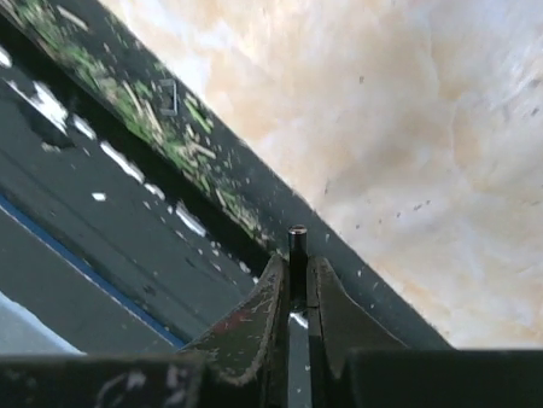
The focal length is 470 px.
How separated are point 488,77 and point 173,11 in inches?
3.81

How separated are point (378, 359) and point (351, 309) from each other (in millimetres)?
66

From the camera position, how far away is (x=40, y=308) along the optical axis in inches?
9.51

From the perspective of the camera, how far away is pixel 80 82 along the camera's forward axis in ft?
0.623

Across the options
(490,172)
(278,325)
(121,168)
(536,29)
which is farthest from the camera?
(121,168)

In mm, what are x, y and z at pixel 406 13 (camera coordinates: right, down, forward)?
(37, -53, 127)

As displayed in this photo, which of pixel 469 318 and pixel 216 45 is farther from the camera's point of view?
pixel 469 318

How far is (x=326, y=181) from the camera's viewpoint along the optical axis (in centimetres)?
16.4

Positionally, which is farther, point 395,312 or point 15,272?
point 15,272

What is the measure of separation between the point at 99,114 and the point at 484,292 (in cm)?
16.0

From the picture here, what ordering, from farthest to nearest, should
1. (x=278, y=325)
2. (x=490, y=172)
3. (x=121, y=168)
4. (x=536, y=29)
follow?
(x=121, y=168), (x=490, y=172), (x=536, y=29), (x=278, y=325)

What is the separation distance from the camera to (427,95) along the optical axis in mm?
137

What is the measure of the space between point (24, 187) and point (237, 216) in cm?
8.9

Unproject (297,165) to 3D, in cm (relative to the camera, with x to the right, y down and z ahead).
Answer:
(0.9, -1.3, 16.4)

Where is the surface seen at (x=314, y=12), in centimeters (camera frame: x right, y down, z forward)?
(1.2, -5.5, 13.5)

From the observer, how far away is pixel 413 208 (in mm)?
159

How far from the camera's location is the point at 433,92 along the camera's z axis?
136mm

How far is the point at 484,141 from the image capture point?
13.9cm

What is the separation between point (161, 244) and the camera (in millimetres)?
202

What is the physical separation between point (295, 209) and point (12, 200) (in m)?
0.121

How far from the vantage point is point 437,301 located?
177mm

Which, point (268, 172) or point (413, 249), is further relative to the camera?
point (268, 172)

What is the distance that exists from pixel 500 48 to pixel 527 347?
120 mm
